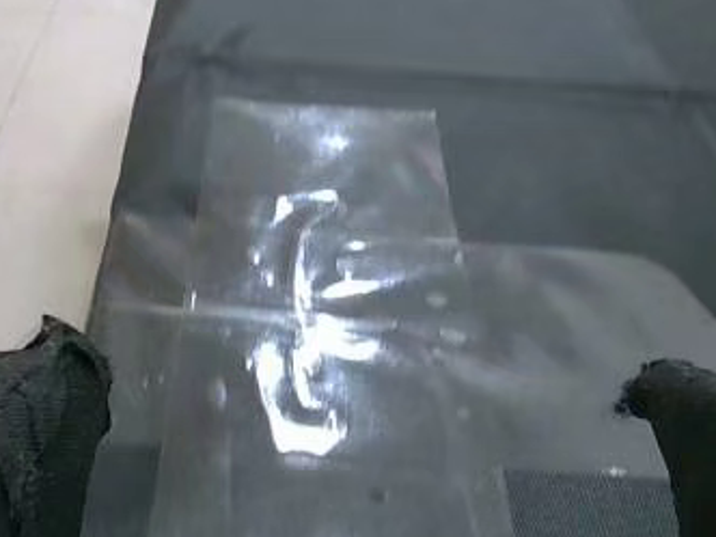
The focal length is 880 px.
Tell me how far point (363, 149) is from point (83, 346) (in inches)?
6.05

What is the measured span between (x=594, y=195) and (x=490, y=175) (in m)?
0.028

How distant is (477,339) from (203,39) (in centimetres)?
13.8

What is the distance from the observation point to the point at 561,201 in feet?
0.776

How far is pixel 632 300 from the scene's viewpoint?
212 mm

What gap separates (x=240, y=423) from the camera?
17.2 centimetres

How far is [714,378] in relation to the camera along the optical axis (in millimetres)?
93

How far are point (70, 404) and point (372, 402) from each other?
0.096 meters

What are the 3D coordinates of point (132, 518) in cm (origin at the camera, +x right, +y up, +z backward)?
(-4.0, -4.4, -15.4)

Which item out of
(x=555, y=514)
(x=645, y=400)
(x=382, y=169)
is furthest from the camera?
(x=382, y=169)

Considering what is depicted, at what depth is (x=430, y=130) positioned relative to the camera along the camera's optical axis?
25.2cm

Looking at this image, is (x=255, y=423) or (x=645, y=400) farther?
(x=255, y=423)

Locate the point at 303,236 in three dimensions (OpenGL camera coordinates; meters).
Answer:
(-0.014, 0.008, -0.213)

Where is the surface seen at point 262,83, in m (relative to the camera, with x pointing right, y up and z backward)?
(-0.029, 0.055, -0.259)

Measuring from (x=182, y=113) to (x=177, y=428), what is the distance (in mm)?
106

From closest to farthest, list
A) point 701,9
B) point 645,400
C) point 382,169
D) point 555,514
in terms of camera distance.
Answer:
point 645,400, point 555,514, point 382,169, point 701,9

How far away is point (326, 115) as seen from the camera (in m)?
0.251

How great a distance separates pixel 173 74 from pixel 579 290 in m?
0.132

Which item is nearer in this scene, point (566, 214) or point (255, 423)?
point (255, 423)

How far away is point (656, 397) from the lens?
10.1 centimetres

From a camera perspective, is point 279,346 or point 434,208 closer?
point 279,346

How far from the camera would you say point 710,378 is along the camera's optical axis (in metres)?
0.094

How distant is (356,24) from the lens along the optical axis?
291 mm
